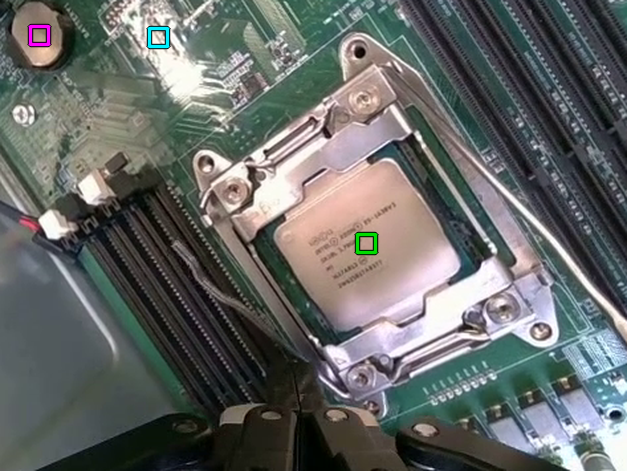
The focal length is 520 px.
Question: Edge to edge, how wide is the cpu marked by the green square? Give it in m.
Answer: To fit around the cpu marked by the green square, the fingers should spread 0.043 meters.

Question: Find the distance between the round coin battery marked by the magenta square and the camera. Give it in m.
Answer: The round coin battery marked by the magenta square has a depth from the camera of 0.169 meters.

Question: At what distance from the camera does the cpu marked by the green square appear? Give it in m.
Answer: From the viewpoint of this photo, the cpu marked by the green square is 0.150 meters away.

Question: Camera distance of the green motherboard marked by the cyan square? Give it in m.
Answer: The z-distance from the camera to the green motherboard marked by the cyan square is 0.163 meters.

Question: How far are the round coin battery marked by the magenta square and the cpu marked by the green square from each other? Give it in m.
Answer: The distance from the round coin battery marked by the magenta square to the cpu marked by the green square is 0.124 meters.

